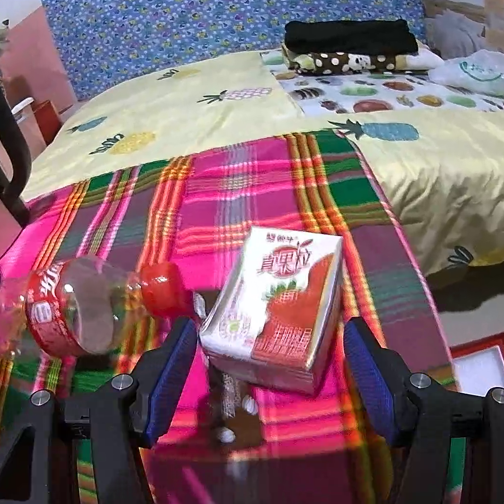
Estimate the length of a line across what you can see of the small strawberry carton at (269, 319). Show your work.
True size ≈ 7.9 cm
Opposite edges: (253, 382), (294, 230)
Size in pixels = √((294 - 253)² + (382 - 230)²) = 157 px
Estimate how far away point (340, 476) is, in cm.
10.1
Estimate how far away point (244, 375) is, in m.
0.13
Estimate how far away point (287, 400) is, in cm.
13.1
